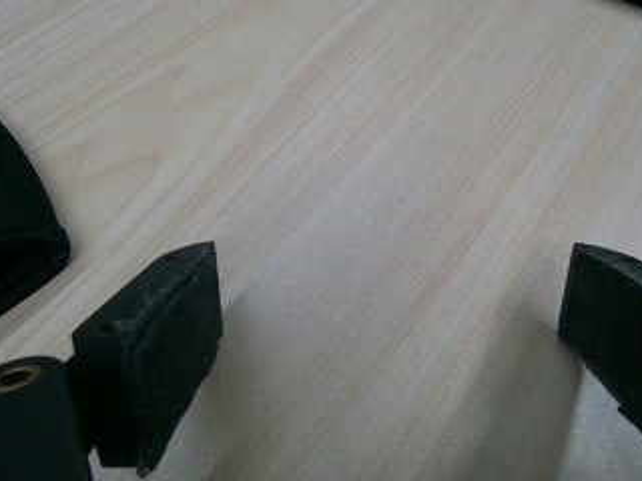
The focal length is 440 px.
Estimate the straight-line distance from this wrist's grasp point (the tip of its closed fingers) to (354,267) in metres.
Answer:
0.009

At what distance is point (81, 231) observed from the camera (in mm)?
123

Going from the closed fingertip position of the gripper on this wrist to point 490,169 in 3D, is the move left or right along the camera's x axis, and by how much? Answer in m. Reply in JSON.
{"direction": "right", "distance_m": 0.032}

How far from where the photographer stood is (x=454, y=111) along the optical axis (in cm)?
13.5

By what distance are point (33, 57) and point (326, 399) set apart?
0.499 feet

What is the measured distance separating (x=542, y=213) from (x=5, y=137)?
0.153 meters

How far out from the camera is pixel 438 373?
9.9cm

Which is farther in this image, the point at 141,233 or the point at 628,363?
the point at 141,233

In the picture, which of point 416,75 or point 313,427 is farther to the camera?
point 416,75

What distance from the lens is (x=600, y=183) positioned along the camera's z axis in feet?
0.392

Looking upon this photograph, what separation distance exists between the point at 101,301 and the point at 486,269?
9.8 centimetres

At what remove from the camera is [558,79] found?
13.9 cm

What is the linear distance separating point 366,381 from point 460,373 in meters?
0.022

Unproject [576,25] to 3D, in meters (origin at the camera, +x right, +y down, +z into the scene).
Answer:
(0.093, -0.078, 0.151)

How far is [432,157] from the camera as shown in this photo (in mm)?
127

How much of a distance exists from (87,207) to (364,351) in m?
0.087

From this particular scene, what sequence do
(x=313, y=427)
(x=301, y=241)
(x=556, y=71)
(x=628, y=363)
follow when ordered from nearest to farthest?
(x=628, y=363)
(x=313, y=427)
(x=301, y=241)
(x=556, y=71)

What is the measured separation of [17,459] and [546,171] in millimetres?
130

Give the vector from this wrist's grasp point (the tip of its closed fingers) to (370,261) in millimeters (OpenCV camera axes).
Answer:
(-5, -2, 1)

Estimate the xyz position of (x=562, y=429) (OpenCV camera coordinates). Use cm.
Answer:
(5.3, 4.2, 9.2)

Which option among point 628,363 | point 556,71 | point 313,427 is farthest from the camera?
point 556,71

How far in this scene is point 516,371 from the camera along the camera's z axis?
0.321 feet

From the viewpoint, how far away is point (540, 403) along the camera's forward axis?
94 millimetres

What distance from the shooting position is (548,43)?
0.147 metres

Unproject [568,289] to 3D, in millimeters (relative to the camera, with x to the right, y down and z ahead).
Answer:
(50, 10, 85)

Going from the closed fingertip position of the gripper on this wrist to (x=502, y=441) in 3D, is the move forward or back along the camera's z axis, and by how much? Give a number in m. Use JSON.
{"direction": "back", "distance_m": 0.021}
